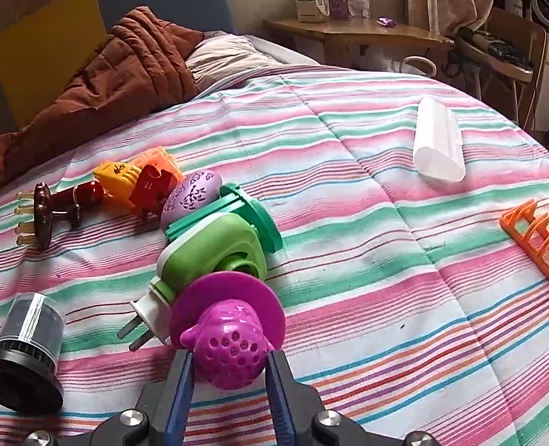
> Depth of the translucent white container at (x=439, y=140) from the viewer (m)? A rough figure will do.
0.27 metres
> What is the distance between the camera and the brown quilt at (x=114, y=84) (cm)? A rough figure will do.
42 centimetres
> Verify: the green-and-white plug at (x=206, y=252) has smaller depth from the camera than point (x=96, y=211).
yes
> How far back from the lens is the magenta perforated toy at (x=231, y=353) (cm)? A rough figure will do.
10 centimetres
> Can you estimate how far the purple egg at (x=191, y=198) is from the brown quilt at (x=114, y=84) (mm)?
340 millimetres
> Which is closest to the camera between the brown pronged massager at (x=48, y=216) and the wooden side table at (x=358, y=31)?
the brown pronged massager
